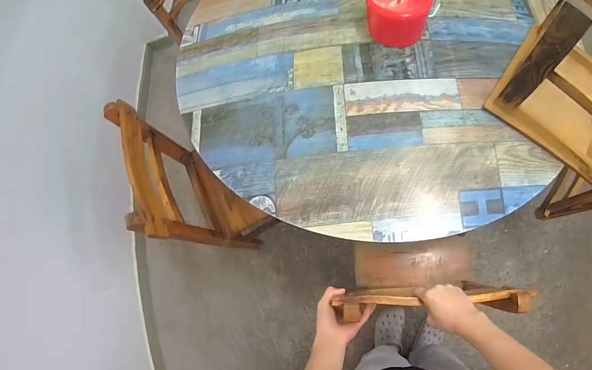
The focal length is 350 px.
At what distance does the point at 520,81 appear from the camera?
0.603m

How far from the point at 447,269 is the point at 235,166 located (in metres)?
0.702

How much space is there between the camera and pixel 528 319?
3.908 ft

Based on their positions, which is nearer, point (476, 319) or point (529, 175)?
point (476, 319)

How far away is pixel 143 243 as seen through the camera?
1648 mm

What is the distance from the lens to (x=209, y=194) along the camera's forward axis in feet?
3.846

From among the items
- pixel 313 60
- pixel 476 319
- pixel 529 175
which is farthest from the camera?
pixel 313 60

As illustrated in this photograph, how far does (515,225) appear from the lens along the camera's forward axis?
1325 mm

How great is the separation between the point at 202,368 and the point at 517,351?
57.38 inches

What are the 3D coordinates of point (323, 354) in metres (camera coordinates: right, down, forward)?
(0.038, 0.281, 0.537)

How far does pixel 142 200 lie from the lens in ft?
2.539

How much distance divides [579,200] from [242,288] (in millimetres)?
1345

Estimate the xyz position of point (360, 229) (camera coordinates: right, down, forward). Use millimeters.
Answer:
(137, 95, 739)

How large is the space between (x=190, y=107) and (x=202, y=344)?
3.536 feet

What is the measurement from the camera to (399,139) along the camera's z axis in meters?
0.769

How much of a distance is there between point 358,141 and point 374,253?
36.9 centimetres

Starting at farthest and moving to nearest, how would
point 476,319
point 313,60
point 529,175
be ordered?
point 313,60, point 529,175, point 476,319

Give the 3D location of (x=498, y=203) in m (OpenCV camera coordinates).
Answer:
(0.450, 0.030, 0.695)

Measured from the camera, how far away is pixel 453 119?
2.471 ft

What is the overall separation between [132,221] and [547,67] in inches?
35.03

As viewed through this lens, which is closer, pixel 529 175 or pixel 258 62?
pixel 529 175

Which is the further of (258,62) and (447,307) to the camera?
(258,62)

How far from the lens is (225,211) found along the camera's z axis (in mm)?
1152
